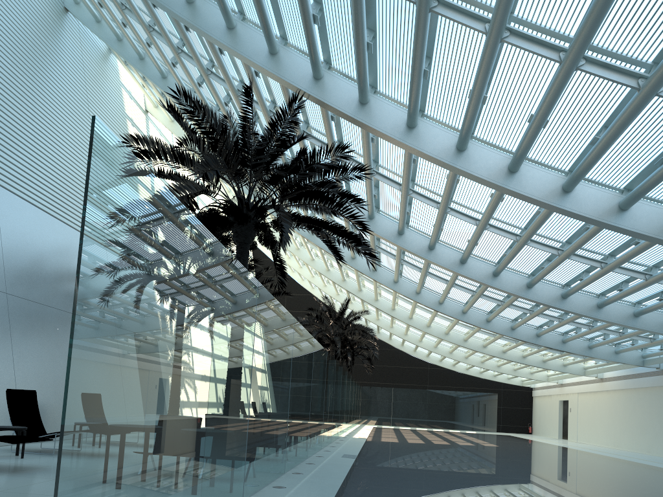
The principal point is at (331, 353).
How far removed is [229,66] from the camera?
13218 mm

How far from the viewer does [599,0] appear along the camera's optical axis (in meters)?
5.60

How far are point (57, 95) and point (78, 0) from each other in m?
3.79

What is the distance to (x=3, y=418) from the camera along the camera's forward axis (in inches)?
452

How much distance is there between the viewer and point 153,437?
3956 millimetres

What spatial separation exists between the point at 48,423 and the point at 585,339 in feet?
59.3

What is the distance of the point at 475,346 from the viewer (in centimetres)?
2737

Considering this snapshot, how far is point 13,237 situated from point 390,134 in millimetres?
8892

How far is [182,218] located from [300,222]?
6.31 m

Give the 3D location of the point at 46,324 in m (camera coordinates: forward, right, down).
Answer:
(13.58, -6.86, -0.70)

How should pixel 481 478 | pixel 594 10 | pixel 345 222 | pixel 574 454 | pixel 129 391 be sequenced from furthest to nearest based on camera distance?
1. pixel 574 454
2. pixel 345 222
3. pixel 481 478
4. pixel 594 10
5. pixel 129 391

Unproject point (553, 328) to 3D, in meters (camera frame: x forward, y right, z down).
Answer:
(19.20, 7.54, -0.85)

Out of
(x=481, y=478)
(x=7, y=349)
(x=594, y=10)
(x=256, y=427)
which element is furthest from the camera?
(x=7, y=349)

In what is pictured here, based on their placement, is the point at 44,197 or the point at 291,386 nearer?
the point at 291,386

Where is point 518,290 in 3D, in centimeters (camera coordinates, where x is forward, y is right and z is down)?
(1540, 510, -171)

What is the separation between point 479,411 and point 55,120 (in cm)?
3038

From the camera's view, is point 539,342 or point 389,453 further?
point 539,342

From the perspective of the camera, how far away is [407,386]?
1576 inches

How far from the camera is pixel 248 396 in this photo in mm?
6703

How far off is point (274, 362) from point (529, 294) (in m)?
9.68

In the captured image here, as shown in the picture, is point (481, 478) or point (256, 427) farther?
point (481, 478)

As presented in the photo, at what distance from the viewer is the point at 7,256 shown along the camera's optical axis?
12.5 meters

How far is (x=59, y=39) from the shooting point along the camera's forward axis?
16818 millimetres
